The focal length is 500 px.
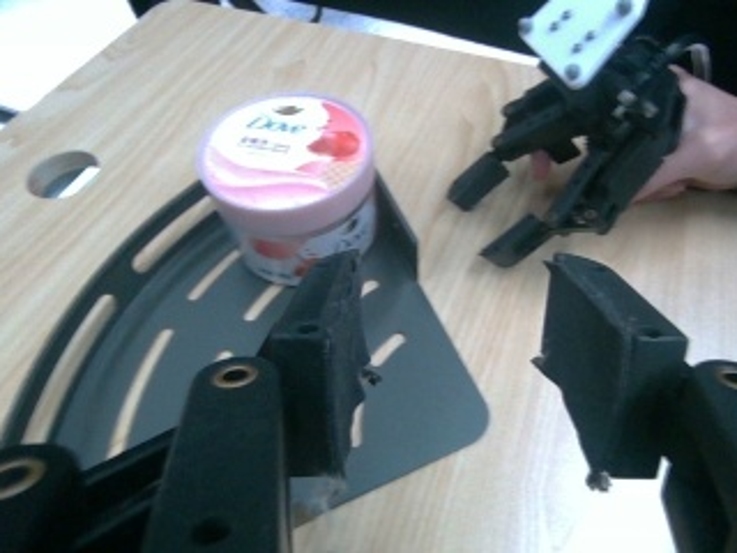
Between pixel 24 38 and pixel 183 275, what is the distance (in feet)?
5.84

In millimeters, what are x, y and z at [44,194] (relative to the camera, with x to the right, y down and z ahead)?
(-241, -61, 394)

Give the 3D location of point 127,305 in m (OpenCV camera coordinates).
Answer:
(-0.142, 0.017, 0.308)

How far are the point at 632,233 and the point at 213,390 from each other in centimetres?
31.8

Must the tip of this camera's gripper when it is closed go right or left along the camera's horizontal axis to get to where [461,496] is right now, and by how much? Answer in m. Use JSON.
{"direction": "right", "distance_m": 0.026}

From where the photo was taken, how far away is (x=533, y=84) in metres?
0.41

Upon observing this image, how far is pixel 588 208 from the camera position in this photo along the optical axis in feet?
0.85

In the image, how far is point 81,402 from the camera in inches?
11.01

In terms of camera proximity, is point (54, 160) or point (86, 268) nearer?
point (86, 268)

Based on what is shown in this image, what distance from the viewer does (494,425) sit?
25.5 cm

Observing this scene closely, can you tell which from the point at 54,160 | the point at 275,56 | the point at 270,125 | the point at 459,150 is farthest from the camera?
the point at 275,56

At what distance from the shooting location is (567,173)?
35.2 centimetres

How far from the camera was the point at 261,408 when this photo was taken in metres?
0.07

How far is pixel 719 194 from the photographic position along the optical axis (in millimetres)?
330

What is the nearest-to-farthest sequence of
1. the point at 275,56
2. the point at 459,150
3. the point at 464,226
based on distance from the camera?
the point at 464,226 → the point at 459,150 → the point at 275,56

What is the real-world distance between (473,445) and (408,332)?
0.237ft

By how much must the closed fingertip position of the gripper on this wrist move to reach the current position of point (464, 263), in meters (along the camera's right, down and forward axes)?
(0.042, -0.010, 0.204)

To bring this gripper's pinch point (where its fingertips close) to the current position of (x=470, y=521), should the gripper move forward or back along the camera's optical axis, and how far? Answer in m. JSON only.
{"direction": "forward", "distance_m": 0.120}

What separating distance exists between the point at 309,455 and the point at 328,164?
21.1 centimetres

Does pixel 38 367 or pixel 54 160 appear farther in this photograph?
pixel 54 160

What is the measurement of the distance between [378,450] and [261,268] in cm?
12.6

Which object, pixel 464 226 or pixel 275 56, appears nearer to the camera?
pixel 464 226

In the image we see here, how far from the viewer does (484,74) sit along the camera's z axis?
16.76 inches

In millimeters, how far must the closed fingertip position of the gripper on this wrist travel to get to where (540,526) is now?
174

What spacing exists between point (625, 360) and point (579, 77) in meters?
0.20

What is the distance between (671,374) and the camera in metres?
0.07

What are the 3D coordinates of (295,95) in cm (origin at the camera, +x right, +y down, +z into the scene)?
(-4.3, -11.0, 30.7)
